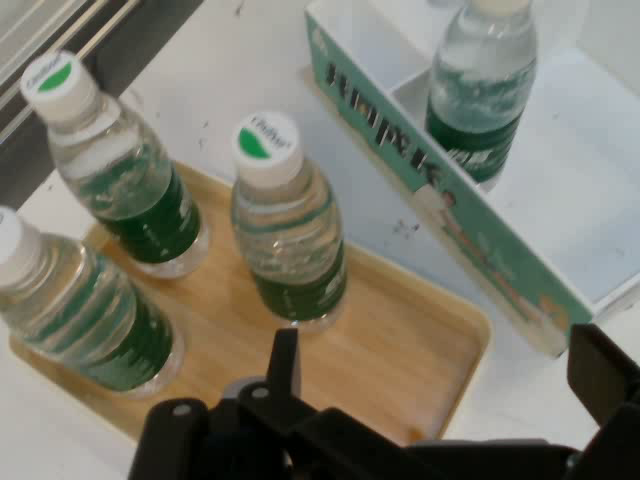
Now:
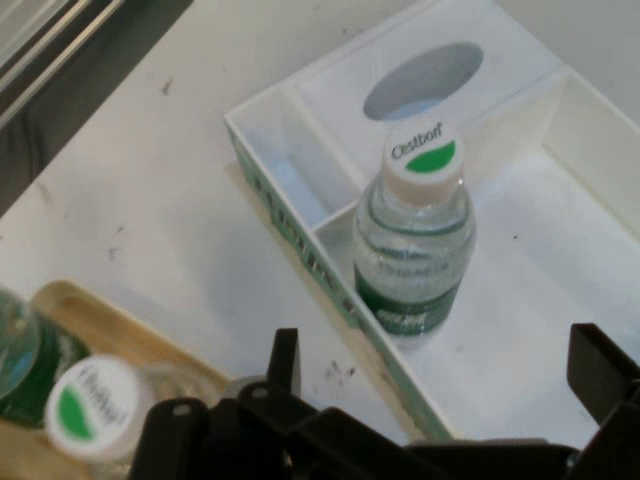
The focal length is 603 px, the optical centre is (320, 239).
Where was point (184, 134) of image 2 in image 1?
[257, 47]
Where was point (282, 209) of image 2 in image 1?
[357, 85]
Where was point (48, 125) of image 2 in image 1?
[112, 73]
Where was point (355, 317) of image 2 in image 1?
[424, 168]
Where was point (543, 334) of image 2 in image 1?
[584, 192]
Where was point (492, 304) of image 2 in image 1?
[538, 170]
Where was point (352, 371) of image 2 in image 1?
[416, 227]
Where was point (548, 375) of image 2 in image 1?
[590, 223]
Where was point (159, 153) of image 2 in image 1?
[236, 63]
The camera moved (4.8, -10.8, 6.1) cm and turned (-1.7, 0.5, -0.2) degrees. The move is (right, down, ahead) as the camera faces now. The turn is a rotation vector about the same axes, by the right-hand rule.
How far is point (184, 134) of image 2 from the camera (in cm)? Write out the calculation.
Same point in image 1: (257, 47)
Lens distortion: small
With the camera's turn undone = (257, 47) rotated by (1.7, -0.5, 0.2) degrees = (252, 27)
Parallax in y = 27 - 134 = -107 px
Pixels from centre = 27 - 239 = -212 px
Depth = (focal length · move down - pixels from centre · move ahead) / parallax = (603 · (-10.8) - (-212) · 6.1) / (-107) = (-6512.4 - (-1293.2)) / (-107) = -5219.2 / (-107) = 48.8 cm
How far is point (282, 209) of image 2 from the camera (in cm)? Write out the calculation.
Same point in image 1: (357, 85)
Lens distortion: small
With the camera's turn undone = (357, 85) rotated by (1.7, -0.5, 0.2) degrees = (353, 66)
Parallax in y = 66 - 209 = -143 px
Pixels from centre = 66 - 239 = -173 px
Depth = (focal length · move down - pixels from centre · move ahead) / parallax = (603 · (-10.8) - (-173) · 6.1) / (-143) = (-6512.4 - (-1055.3)) / (-143) = -5457.1 / (-143) = 38.2 cm
